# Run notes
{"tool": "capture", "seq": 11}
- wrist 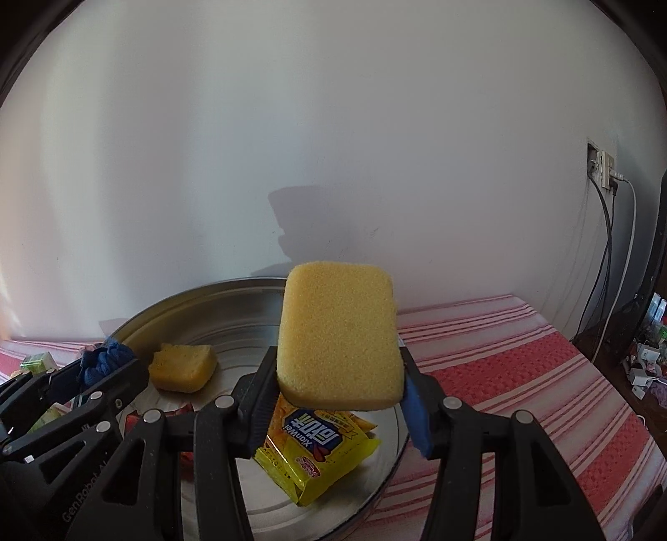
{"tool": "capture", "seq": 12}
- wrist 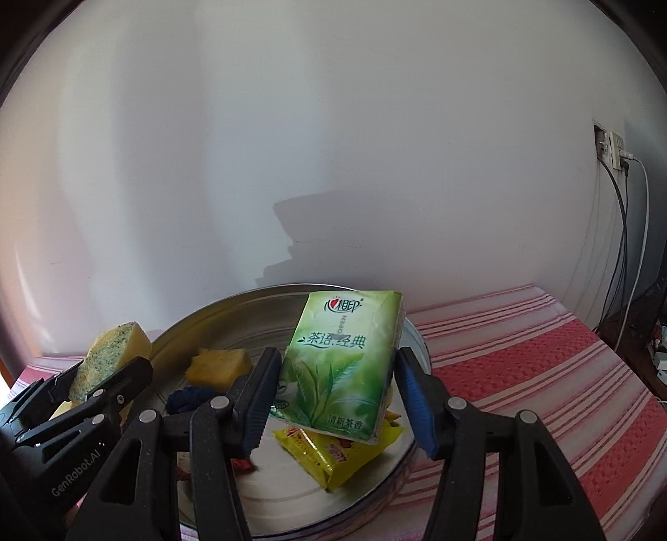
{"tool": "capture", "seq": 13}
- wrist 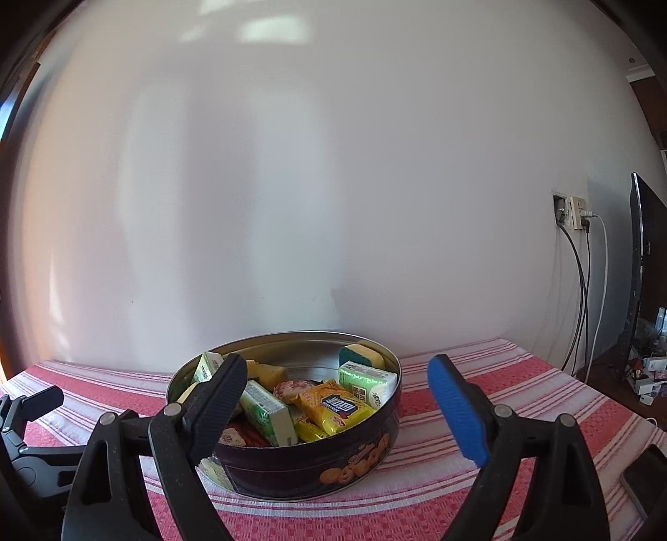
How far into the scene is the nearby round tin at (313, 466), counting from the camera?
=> about 15.8 centimeters
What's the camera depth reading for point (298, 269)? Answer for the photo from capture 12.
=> about 29.0 centimeters
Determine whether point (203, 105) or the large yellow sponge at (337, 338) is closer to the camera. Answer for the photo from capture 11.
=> the large yellow sponge at (337, 338)
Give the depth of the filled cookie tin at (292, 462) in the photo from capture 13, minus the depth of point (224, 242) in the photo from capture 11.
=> -9.4 centimeters
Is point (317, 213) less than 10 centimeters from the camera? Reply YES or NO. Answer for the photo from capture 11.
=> NO
